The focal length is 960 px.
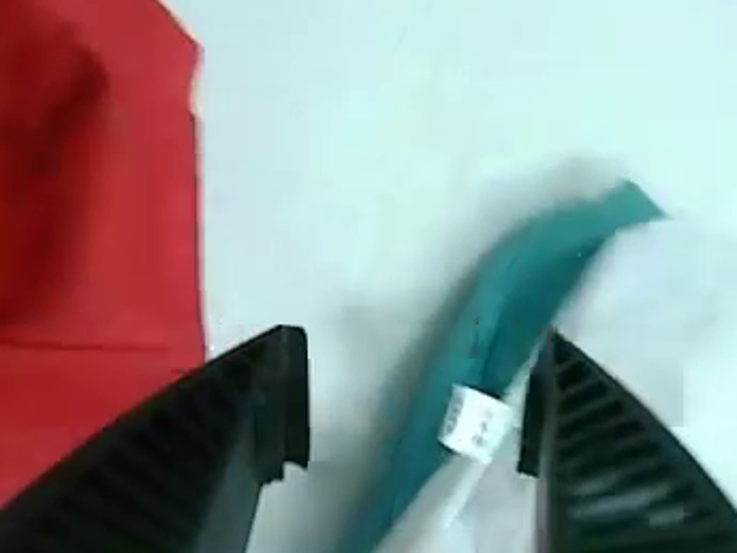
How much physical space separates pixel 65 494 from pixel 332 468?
0.158 metres

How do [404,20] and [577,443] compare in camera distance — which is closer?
[577,443]

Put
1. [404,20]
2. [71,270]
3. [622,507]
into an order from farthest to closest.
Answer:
[404,20] → [71,270] → [622,507]

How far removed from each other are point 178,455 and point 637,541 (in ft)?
0.160

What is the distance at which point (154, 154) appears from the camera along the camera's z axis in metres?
0.235

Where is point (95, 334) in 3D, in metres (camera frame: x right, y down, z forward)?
(-0.064, 0.014, 0.228)

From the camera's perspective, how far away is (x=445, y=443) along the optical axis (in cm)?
22.2

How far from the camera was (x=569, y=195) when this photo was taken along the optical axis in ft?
0.930

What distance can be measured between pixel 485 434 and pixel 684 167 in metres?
0.124

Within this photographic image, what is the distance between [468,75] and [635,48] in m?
0.059

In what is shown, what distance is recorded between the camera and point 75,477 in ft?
0.335

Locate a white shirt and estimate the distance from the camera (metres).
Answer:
(706, 353), 0.236 metres

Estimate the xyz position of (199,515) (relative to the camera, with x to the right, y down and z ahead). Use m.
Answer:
(-0.017, 0.024, 0.098)

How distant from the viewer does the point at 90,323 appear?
22.7 centimetres

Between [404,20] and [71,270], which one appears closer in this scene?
[71,270]

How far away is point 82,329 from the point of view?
22.6cm

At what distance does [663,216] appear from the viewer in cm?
26.8

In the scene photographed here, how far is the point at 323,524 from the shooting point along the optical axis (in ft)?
0.825
